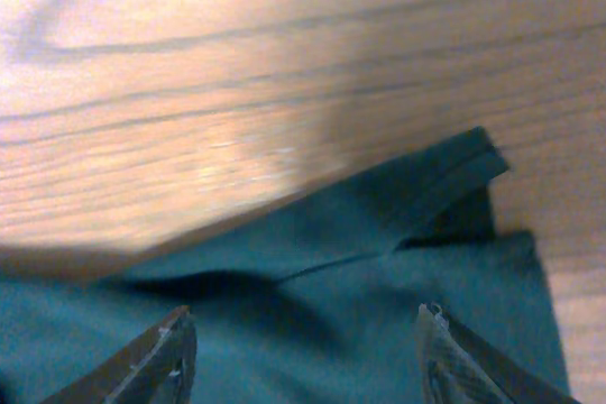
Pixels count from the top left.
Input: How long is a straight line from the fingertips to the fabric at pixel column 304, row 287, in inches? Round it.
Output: 2 inches.
